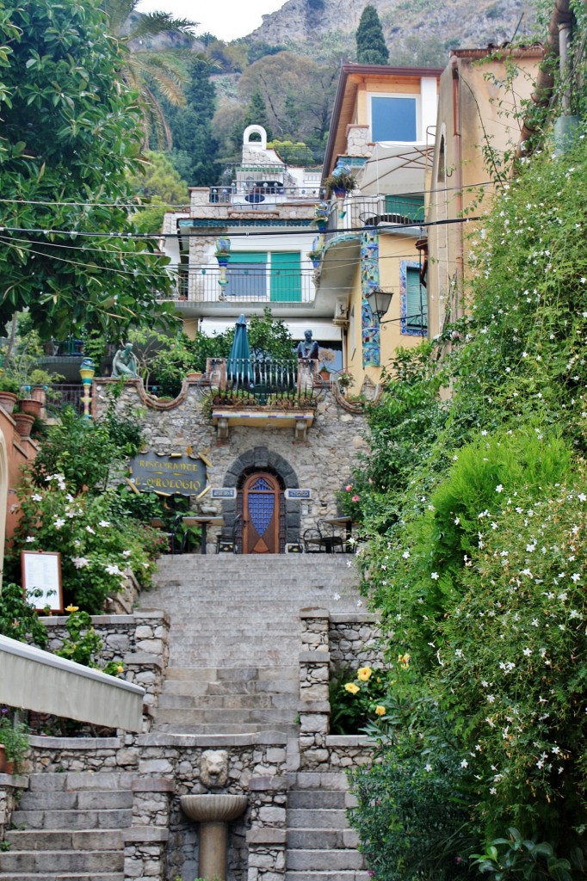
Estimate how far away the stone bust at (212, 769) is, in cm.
1053.1
